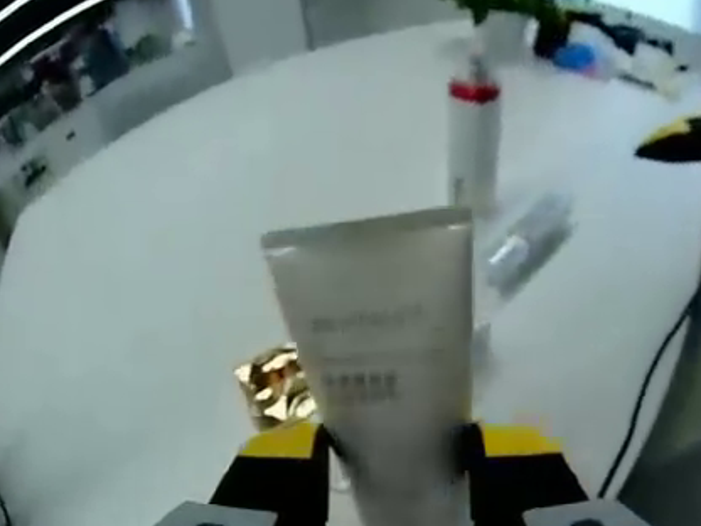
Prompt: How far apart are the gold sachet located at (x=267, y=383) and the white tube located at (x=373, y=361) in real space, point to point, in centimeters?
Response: 18.9 centimeters.

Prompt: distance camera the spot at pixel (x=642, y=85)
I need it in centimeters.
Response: 60.7 centimeters.

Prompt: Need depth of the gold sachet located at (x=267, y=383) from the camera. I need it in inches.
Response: 9.6 inches.

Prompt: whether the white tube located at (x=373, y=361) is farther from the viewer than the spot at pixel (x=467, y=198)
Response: No.

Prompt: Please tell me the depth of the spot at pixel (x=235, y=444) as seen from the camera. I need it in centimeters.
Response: 21.8 centimeters.

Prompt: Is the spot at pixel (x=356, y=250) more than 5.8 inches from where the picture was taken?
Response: No.

